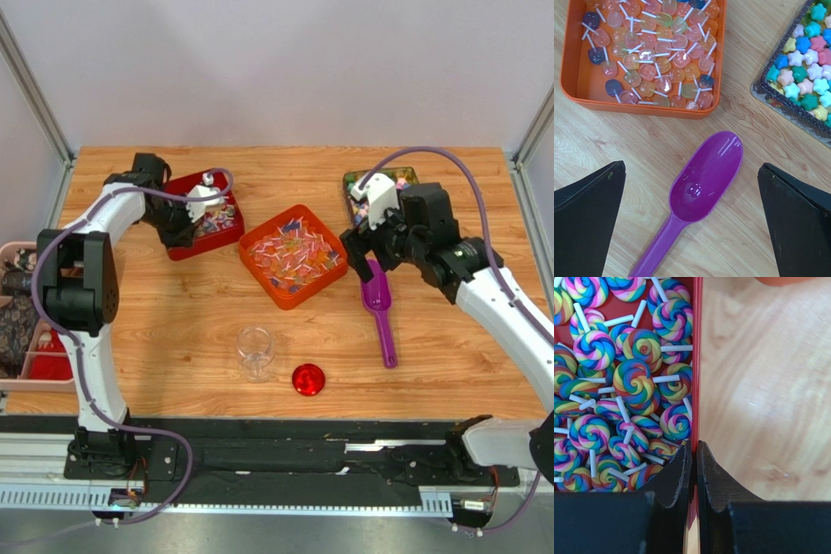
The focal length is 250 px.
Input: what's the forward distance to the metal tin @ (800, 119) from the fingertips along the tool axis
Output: 5.9 in
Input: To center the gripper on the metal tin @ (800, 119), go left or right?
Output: right
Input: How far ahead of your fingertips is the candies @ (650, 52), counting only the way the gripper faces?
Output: 8.7 in
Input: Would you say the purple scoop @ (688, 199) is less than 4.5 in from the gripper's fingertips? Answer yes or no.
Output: no
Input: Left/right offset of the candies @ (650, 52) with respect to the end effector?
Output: 2.2 in left
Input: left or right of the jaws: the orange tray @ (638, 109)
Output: left
